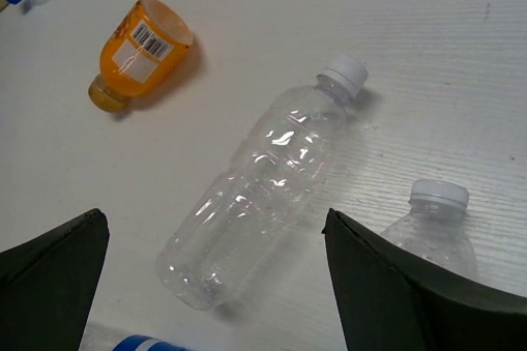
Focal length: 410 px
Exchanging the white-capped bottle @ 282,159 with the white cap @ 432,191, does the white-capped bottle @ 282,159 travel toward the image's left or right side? right
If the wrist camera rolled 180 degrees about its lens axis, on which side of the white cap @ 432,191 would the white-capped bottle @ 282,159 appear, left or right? right
